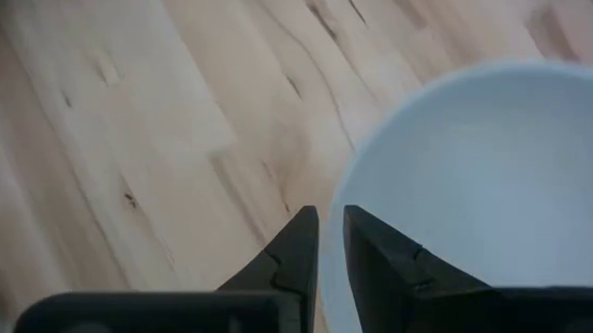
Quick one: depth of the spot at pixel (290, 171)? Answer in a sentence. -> The z-distance from the camera to the spot at pixel (290, 171) is 202mm.
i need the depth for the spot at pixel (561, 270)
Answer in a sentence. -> The distance from the camera to the spot at pixel (561, 270) is 183mm.
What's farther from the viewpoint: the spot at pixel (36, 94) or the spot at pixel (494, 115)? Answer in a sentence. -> In this photo, of the spot at pixel (36, 94) and the spot at pixel (494, 115), the more distant one is the spot at pixel (36, 94).
